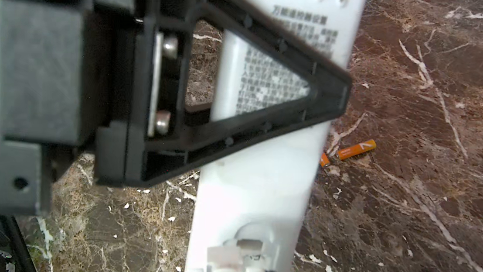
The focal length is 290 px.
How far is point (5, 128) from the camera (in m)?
0.061
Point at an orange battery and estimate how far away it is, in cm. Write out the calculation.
Pixel: (364, 146)
Opposite edges: (338, 156), (375, 143)
Apparent size = √((375 - 338)² + (156 - 143)²) = 39 px
Physical size ≈ 4.3 cm
Depth = focal length × physical size / apparent size = 290 × 4.3 / 39 = 32.0 cm
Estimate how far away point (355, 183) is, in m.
0.326
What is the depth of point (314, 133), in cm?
11.7
